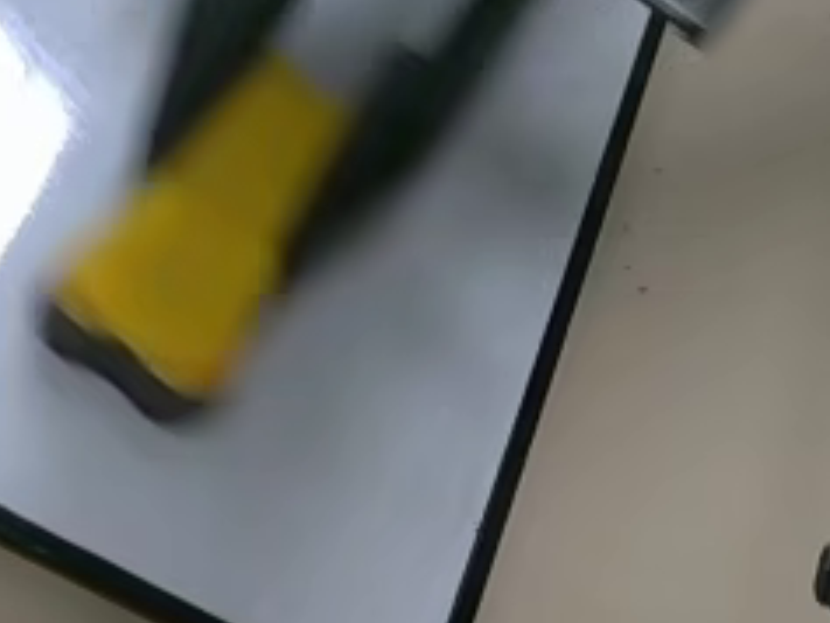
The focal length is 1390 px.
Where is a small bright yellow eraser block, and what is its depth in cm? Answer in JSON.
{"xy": [176, 285], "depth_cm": 19.8}
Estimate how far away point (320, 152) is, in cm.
21.2
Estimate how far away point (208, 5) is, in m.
0.208
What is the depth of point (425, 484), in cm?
22.0
